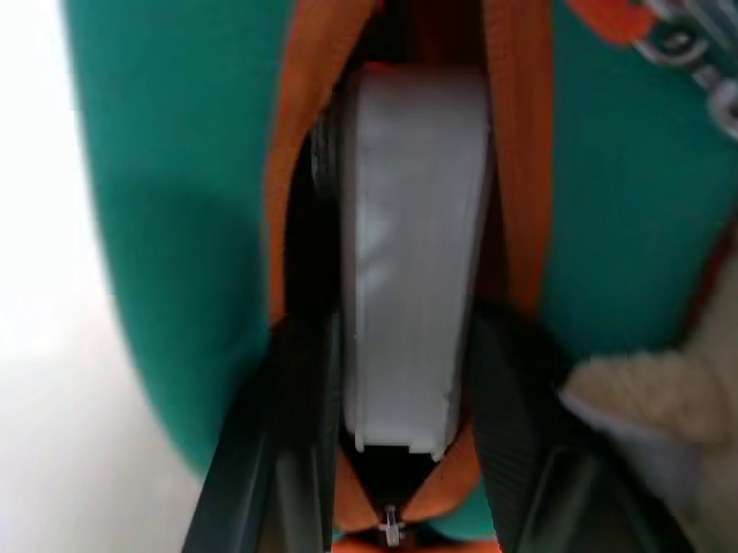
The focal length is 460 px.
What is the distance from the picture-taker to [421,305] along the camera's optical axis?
0.082 meters

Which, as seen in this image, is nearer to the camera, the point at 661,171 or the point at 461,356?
the point at 661,171

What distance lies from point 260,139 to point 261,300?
23 millimetres

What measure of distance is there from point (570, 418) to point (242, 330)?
1.91 inches

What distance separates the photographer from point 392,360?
0.089m

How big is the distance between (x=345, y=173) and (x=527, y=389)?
1.75 inches

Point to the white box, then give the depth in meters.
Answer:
[408, 254], 0.077 meters

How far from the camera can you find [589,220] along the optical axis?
2.66 inches

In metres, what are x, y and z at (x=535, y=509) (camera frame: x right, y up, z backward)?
(0.024, -0.033, -0.064)

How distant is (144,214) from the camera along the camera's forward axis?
61 millimetres

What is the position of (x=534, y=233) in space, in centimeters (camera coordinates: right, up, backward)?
(2.6, 0.7, -7.0)

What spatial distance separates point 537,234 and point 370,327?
3.4 centimetres

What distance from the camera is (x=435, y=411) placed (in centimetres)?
9.6

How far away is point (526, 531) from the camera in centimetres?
6.6

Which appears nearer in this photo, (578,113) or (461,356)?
(578,113)

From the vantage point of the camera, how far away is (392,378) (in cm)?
9.2

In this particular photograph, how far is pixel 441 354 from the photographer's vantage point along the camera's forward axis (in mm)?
87
